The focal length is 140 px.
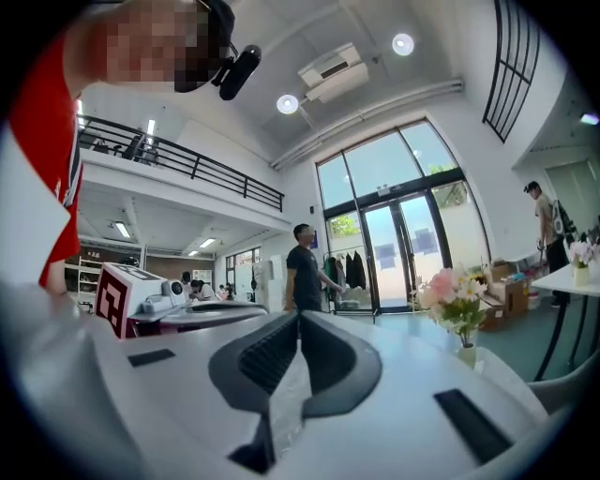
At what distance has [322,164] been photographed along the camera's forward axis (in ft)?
13.144

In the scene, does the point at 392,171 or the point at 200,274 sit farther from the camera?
the point at 200,274

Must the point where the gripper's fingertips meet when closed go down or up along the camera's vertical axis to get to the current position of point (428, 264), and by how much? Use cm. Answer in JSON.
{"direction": "down", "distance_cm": 43.9}

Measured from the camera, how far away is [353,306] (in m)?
3.001

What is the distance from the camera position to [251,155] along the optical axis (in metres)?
3.820

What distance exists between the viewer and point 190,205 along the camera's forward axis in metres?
2.163

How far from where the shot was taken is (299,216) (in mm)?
3888

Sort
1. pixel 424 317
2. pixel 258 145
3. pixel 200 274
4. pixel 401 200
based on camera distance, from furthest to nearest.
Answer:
pixel 200 274, pixel 258 145, pixel 401 200, pixel 424 317

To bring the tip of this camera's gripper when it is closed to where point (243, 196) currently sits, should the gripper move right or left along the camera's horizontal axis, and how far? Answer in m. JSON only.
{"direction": "left", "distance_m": 1.441}

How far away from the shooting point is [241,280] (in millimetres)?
5351

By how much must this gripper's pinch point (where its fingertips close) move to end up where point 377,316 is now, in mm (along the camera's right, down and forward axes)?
(1581, 1546, 2447)

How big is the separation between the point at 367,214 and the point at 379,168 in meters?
1.251

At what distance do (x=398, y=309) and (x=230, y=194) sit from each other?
4.360m

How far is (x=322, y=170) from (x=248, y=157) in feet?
7.305

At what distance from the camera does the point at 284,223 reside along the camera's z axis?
3982 millimetres

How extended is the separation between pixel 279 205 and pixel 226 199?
180.4 cm

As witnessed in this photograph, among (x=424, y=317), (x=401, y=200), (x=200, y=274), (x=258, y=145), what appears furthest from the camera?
(x=200, y=274)

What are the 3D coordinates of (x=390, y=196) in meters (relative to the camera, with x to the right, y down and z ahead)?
(1.958, -0.980, 2.769)

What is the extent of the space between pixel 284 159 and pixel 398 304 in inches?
195.90

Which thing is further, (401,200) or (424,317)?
(401,200)

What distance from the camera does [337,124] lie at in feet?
9.822

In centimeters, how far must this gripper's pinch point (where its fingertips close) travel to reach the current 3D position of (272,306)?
392.1

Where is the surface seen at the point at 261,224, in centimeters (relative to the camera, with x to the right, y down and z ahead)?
(-101.2, -38.9, 336.7)

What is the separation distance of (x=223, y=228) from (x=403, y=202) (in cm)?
464.1

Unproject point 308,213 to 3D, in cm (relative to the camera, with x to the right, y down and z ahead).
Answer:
(17.5, -72.6, 372.2)

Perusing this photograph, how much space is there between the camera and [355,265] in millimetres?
2708

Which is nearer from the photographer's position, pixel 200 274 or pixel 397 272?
pixel 397 272
